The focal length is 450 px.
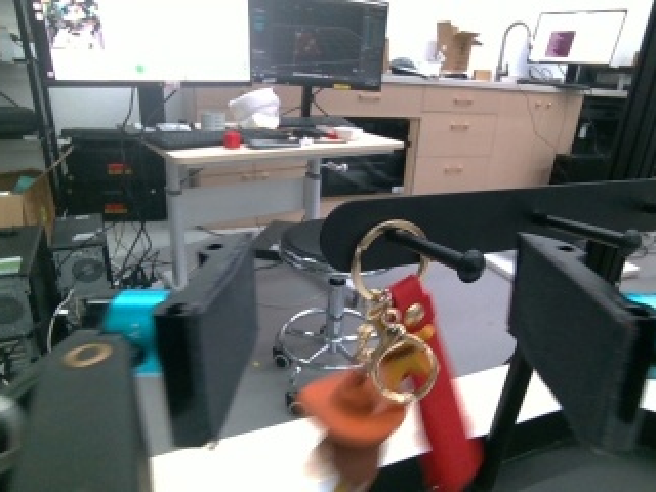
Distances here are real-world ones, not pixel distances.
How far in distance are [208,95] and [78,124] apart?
908 millimetres

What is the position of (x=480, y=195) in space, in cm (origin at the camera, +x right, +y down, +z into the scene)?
(5.4, -1.8, 15.5)

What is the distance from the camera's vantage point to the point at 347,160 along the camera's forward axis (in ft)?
8.649

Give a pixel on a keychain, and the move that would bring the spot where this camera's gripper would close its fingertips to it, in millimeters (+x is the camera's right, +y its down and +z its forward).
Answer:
[390,308], offset (8, 14, 39)

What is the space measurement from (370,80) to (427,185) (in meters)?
1.238

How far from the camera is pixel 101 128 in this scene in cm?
237.2

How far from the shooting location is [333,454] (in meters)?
0.155

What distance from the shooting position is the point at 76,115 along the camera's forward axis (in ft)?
8.300

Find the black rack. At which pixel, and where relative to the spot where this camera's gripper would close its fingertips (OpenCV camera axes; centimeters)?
[564, 210], offset (8.1, -2.2, 6.0)

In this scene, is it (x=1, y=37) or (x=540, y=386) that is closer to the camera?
(x=540, y=386)

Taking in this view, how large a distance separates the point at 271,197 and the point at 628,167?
1.235 m

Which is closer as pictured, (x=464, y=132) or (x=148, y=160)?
(x=148, y=160)

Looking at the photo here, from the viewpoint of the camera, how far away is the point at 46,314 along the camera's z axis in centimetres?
124.2

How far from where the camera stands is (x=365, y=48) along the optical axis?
1.685 metres

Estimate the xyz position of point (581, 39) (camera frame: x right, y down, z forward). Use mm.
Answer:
(1831, -1491, 3135)

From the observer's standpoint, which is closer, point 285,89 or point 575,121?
point 285,89

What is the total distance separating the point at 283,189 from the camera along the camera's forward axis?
72.96 inches

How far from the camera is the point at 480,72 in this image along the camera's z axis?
2.974 m

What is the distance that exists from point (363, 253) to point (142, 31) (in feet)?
4.691
